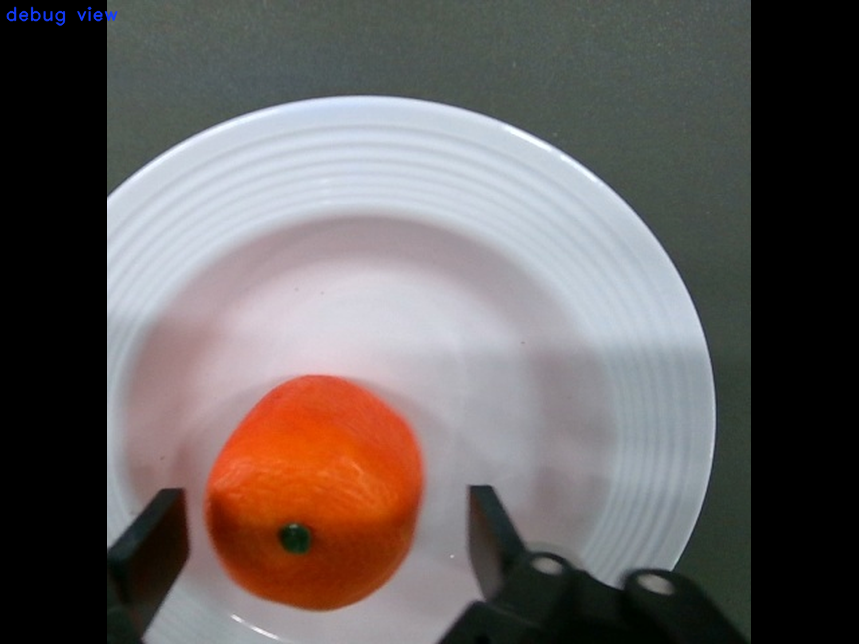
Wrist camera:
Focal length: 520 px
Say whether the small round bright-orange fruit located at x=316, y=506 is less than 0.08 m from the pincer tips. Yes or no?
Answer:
Yes.
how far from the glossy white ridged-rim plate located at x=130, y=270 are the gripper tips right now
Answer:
0.099 m.
